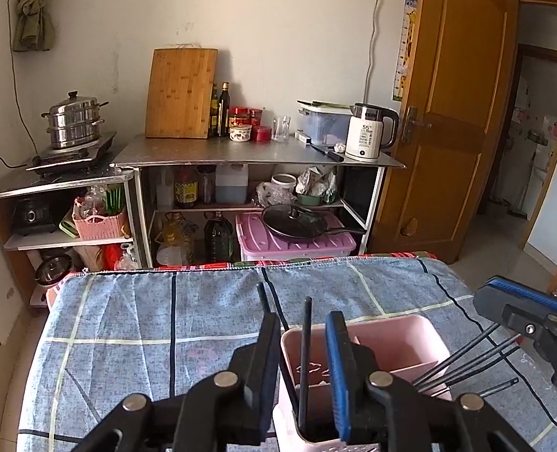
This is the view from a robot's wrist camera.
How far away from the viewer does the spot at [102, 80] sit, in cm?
approximately 115 cm
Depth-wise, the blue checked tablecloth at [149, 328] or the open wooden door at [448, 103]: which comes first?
the blue checked tablecloth
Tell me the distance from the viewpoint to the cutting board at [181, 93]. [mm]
approximately 1244 mm
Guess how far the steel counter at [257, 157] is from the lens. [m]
approximately 1.13 m
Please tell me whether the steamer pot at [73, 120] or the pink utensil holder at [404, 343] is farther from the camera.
the steamer pot
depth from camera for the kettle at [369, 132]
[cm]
approximately 114 cm
